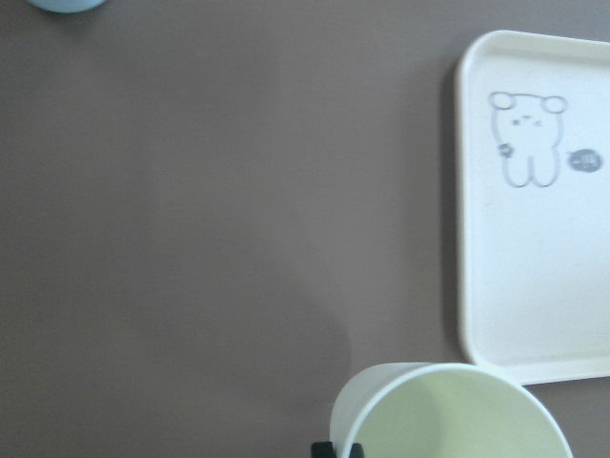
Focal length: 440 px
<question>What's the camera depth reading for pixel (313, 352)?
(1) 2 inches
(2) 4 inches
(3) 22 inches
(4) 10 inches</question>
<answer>4</answer>
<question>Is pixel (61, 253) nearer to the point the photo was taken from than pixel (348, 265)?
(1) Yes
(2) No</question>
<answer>1</answer>
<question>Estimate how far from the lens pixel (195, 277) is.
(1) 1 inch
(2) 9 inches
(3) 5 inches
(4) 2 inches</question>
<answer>2</answer>
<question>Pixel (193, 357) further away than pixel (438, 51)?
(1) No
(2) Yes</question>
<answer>1</answer>
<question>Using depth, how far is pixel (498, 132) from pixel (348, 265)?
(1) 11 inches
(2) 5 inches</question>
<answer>2</answer>
